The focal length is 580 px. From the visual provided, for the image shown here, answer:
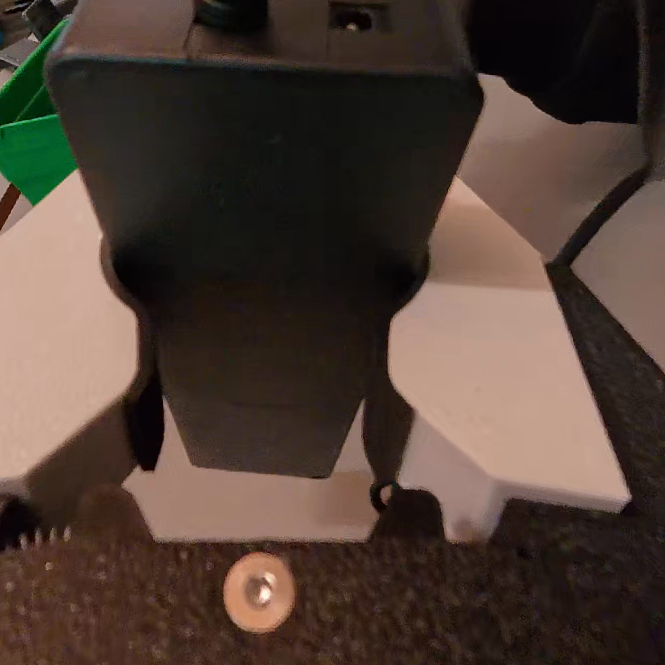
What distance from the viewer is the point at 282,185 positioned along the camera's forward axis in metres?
0.068

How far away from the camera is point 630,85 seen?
298mm

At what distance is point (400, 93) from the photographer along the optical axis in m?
0.056

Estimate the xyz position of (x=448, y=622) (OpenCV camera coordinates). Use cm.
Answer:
(0.9, 2.2, 5.7)

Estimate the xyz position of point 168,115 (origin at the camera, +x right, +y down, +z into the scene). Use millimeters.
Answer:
(-18, -24, 58)

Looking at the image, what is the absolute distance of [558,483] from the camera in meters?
0.072

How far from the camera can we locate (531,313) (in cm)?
8.9

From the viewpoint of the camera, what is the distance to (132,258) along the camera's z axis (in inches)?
3.30

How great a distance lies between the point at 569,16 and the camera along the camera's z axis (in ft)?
0.865

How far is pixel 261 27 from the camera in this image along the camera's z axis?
0.178 feet

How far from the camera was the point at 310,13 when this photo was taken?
0.056 meters
